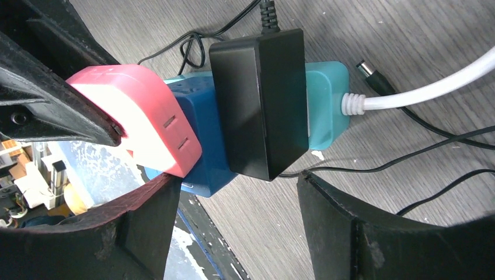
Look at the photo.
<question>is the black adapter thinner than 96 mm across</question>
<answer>yep</answer>
